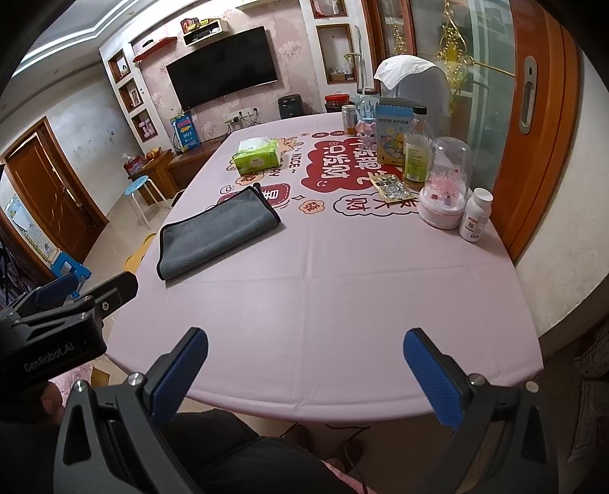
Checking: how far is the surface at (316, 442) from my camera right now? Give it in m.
0.771 meters.
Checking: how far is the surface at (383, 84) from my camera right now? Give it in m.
0.559 meters.
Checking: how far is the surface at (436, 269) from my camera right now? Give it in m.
0.361 meters.
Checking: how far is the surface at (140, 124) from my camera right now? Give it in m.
1.921 meters.
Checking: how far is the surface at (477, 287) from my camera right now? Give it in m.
0.320 meters.
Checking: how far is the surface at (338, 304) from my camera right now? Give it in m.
0.358 meters.
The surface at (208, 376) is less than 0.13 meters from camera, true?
No.
